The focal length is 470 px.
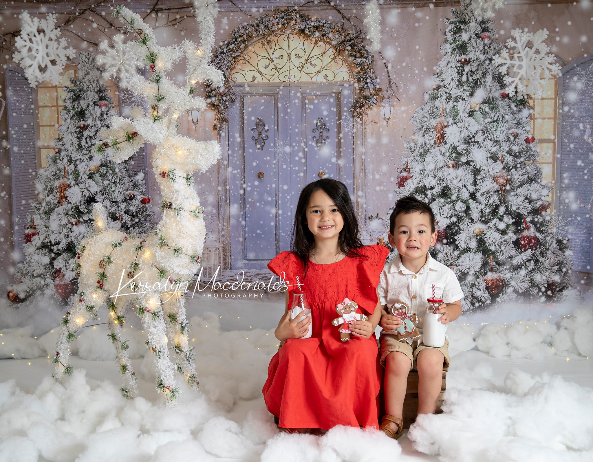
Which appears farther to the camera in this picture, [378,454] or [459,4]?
[459,4]

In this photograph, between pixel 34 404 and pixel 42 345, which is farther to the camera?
pixel 42 345

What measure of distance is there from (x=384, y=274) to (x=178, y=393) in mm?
1351

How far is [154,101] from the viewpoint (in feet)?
8.32

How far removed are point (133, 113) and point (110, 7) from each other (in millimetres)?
2292

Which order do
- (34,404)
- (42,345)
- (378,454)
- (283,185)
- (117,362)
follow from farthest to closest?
(283,185) > (42,345) > (117,362) > (34,404) > (378,454)

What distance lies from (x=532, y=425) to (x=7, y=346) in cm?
386

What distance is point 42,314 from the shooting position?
4211 mm

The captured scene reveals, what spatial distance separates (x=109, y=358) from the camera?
3773mm

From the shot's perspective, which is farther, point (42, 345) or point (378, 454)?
point (42, 345)

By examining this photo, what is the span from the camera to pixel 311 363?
7.57 ft

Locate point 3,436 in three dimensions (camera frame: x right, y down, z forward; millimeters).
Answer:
(-1494, 1046, 2410)

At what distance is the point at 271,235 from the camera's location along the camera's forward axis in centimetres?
467

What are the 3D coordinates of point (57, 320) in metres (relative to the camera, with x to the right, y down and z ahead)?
(-2.13, 0.79, 4.22)

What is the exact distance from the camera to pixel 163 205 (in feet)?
8.27

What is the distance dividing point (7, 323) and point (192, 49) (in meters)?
3.09

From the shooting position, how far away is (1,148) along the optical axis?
4.09m

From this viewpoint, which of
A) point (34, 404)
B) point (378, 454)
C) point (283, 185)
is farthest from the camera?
point (283, 185)

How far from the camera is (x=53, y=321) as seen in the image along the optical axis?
13.8ft

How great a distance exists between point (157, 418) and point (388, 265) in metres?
1.52

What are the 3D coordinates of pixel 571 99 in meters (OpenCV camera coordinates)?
(2.42, -1.16, 4.16)

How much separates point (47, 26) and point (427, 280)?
379 cm

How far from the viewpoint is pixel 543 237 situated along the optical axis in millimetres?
4191
